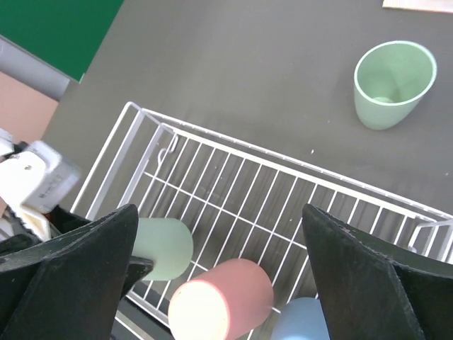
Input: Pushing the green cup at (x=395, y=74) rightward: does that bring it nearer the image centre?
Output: No
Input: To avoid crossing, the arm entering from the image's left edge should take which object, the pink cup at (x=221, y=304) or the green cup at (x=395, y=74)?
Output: The pink cup
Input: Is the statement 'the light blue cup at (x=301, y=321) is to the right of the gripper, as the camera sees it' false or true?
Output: True
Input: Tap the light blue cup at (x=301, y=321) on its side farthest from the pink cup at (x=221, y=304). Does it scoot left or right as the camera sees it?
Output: Left
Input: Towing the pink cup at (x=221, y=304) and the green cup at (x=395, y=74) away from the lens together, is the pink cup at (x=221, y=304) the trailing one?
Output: Yes
